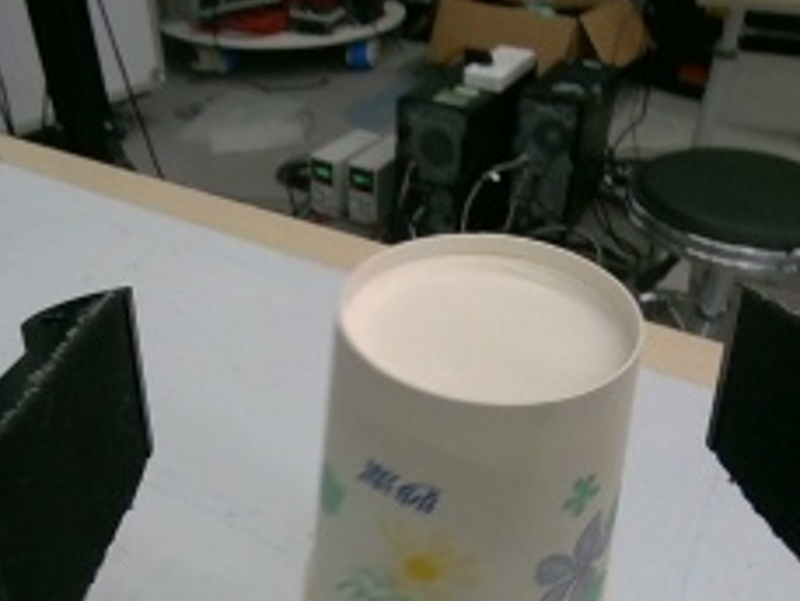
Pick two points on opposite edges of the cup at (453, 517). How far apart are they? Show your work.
Actual size ≈ 5.7 cm
Edge pixels: (318, 501), (609, 537)
Size in pixels = √((609 - 318)² + (537 - 501)²) = 293 px
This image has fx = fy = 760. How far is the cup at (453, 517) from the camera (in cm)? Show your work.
Depth = focal length · actual size / size in pixels = 760 · 5.7 / 293 = 14.8 cm
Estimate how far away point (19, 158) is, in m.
0.685
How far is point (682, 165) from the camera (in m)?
1.126
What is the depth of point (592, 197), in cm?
194.5
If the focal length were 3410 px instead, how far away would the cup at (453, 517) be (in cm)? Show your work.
Depth = focal length · actual size / size in pixels = 3410 · 5.7 / 293 = 66.3 cm
